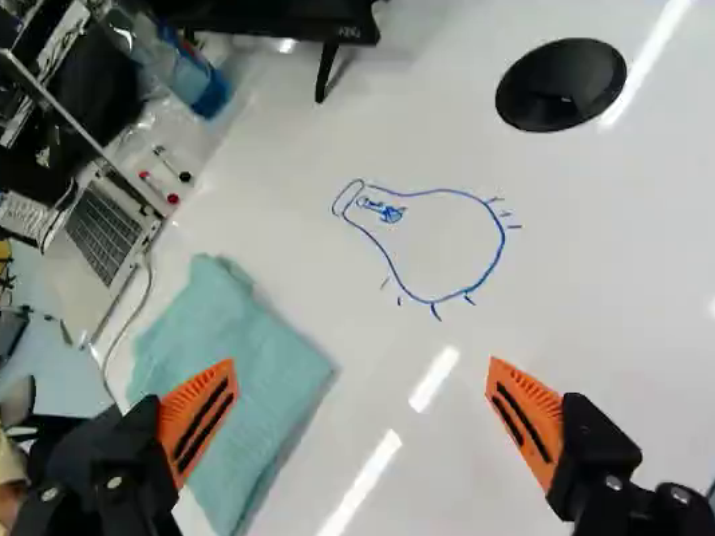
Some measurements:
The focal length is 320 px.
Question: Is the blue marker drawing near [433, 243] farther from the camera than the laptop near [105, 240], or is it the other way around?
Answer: the laptop

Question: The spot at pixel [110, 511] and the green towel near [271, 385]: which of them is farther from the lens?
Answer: the green towel near [271, 385]

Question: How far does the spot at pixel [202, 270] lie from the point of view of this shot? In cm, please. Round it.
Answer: around 36cm

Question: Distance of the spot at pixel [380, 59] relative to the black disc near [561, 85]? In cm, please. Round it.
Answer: around 20cm

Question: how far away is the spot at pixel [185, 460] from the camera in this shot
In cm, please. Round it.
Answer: around 13cm

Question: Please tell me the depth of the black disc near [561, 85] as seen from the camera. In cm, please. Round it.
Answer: around 26cm

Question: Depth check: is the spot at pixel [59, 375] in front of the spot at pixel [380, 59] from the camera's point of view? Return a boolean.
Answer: false

